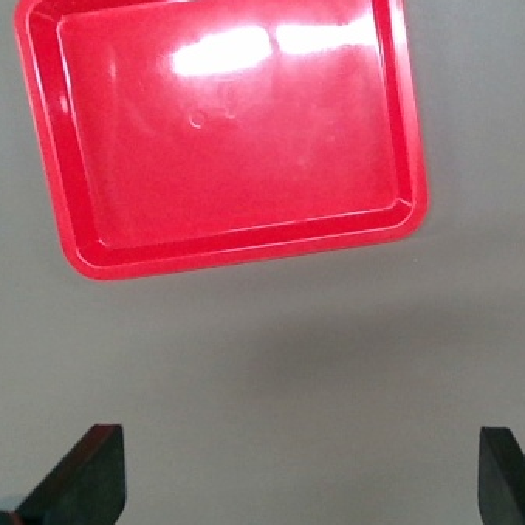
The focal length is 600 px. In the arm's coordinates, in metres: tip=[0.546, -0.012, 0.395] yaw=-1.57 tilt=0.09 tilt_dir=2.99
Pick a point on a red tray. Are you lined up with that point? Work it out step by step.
Red tray: pixel (219, 106)
Going straight down, the gripper lands at: (335, 204)
Offset right in the image ≈ -0.105 m
Offset up in the image ≈ 0.092 m
Image right, in the arm's axes = (cos(yaw), sin(yaw)) = (cos(-1.57), sin(-1.57)) = (0.001, -1.000)
Image up, in the arm's axes = (-sin(yaw), cos(yaw)) = (1.000, 0.001)
Move = offset right × image right + offset up × image up = -0.105 × (0.001, -1.000) + 0.092 × (1.000, 0.001) = (0.092, 0.105) m
Target = tip + move = (0.546, -0.012) + (0.092, 0.105) = (0.638, 0.093) m
Length of the move = √(0.092² + 0.105²) = 0.140 m
Lined up (within 0.02 m)? 0.140 ≥ 0.02, so no
